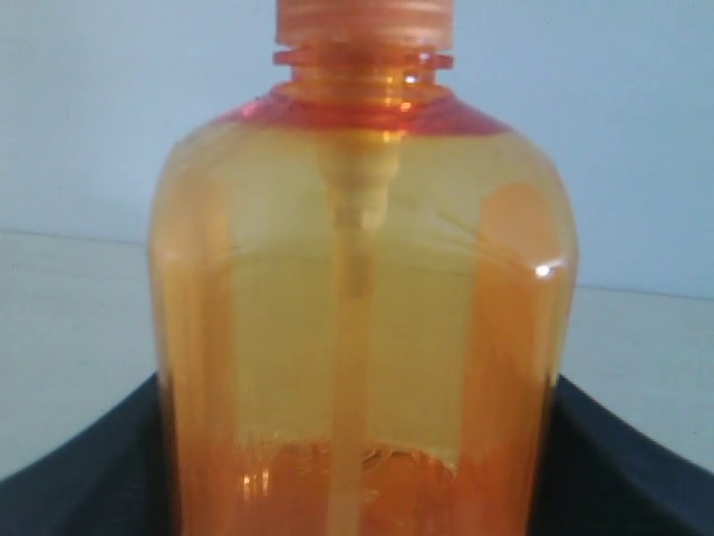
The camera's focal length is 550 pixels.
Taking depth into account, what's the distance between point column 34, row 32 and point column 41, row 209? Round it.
15 cm
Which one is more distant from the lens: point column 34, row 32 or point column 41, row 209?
point column 41, row 209
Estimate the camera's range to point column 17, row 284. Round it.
45 cm
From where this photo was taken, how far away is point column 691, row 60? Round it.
39 cm
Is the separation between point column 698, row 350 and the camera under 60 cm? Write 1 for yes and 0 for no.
1
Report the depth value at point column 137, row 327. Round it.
40 cm
